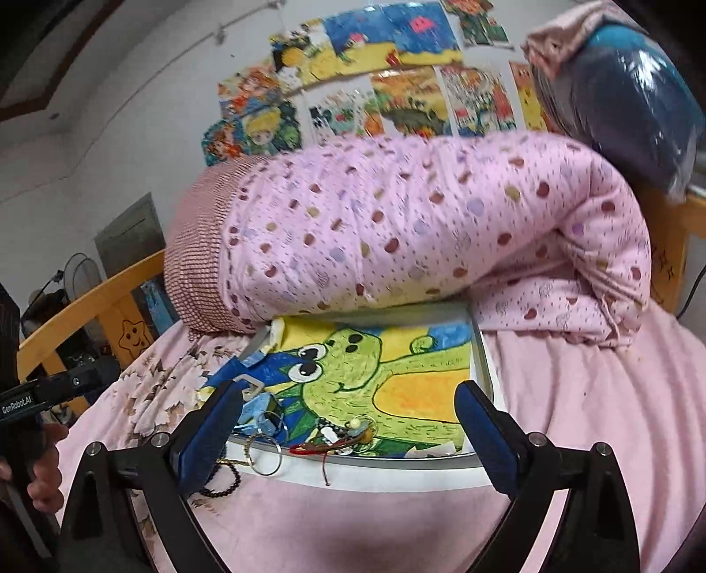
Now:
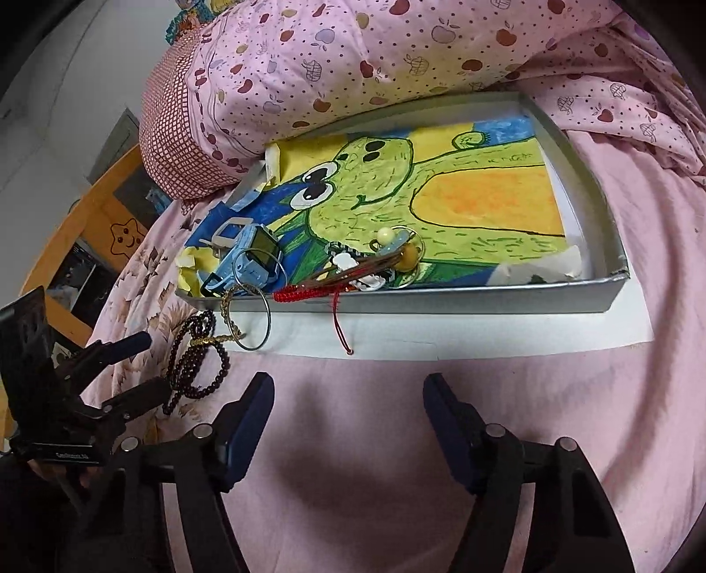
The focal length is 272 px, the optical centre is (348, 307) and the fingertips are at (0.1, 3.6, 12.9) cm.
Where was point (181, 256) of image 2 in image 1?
[201, 391]
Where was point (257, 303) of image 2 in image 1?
[269, 447]
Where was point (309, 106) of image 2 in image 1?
[314, 304]
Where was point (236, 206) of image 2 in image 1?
[245, 361]
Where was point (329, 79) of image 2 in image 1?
[333, 289]
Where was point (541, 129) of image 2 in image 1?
[474, 338]
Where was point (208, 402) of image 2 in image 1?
[222, 502]
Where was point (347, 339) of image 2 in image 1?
[327, 478]
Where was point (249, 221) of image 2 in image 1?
[261, 385]
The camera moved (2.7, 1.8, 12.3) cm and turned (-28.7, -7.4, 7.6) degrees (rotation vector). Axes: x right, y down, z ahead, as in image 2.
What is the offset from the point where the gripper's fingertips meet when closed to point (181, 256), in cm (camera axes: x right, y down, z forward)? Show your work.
Match in image 1: (201, 391)
Lens distortion: too large to triangulate
Estimated depth ≈ 24.4 cm
Right of the camera ≈ -17.6 cm
Down from the camera ≈ -5.4 cm
From the fingertips = (right, down, depth) - fingertips = (-17.6, -5.4, 24.4) - (0.1, 3.6, 12.9) = (-17.7, -9.0, 11.5) cm
Between the fingers? no
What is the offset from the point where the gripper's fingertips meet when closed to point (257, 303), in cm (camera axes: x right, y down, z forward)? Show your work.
Match in image 1: (269, 447)
Lens distortion: too large to triangulate
Estimated depth ≈ 18.1 cm
Right of the camera ≈ -6.3 cm
Down from the camera ≈ -0.3 cm
From the fingertips = (right, down, depth) - fingertips = (-6.3, -0.3, 18.1) - (0.1, 3.6, 12.9) = (-6.4, -3.9, 5.2) cm
Between the fingers? no
